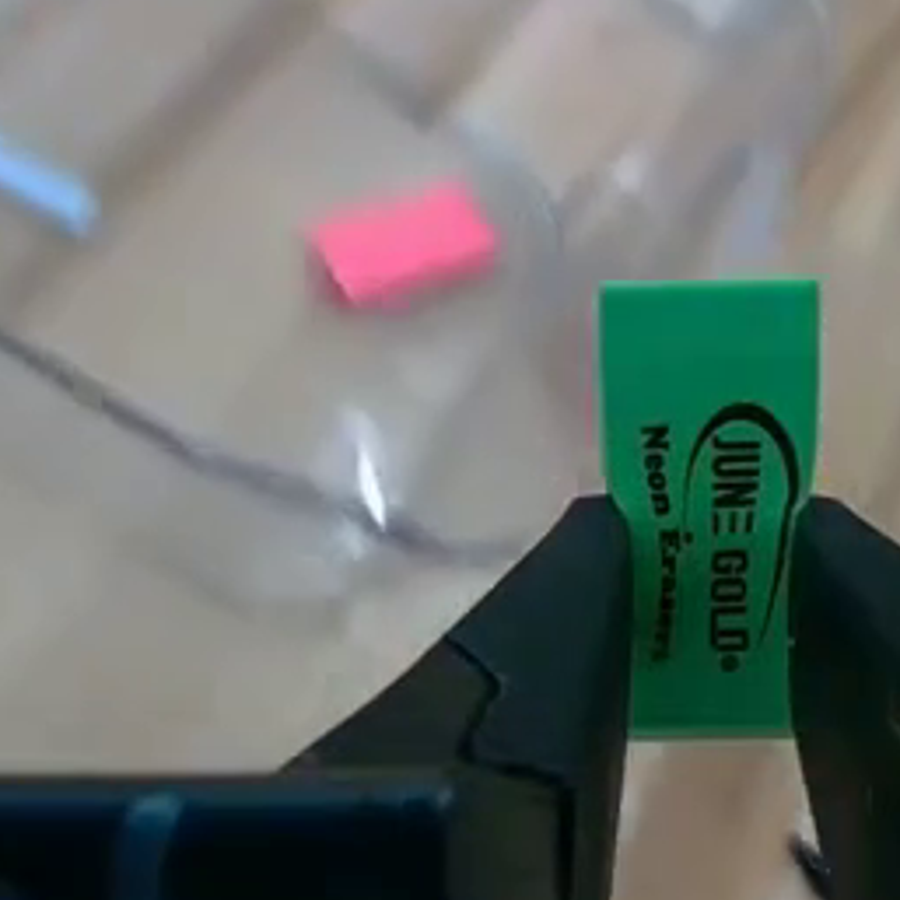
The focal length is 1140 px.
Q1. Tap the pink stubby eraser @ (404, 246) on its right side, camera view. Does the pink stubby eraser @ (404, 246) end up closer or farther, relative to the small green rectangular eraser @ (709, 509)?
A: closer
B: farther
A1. B

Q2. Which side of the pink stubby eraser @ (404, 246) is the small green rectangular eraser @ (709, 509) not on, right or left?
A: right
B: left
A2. B

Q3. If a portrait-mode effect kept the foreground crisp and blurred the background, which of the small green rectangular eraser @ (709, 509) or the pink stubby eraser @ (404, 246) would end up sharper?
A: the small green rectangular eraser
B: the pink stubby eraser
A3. A

